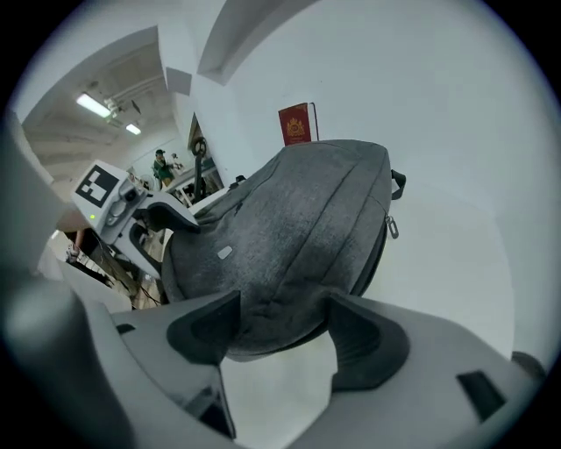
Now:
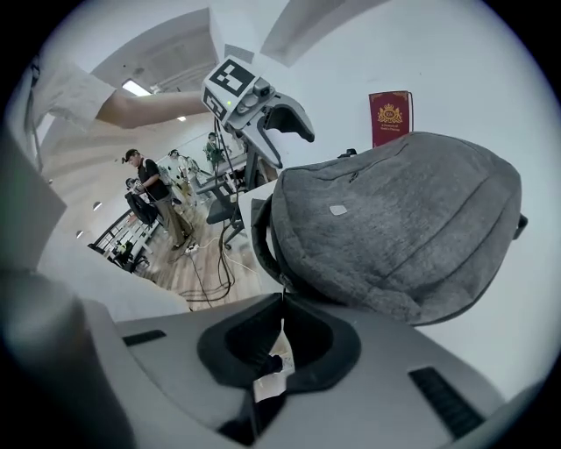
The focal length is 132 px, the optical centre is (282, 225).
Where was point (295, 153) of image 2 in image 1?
[234, 168]
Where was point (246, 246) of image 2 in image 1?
hidden
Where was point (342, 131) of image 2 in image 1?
[267, 146]
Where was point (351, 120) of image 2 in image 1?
[272, 136]
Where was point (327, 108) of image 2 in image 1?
[254, 125]
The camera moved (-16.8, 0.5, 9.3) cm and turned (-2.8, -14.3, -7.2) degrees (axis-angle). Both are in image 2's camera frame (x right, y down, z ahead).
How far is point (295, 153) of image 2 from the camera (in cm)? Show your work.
In image 1: (234, 168)
Lens distortion: too large to triangulate
Depth: about 89.6 cm
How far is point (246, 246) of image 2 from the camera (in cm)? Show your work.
In image 1: hidden, so can't triangulate
Depth: about 143.4 cm
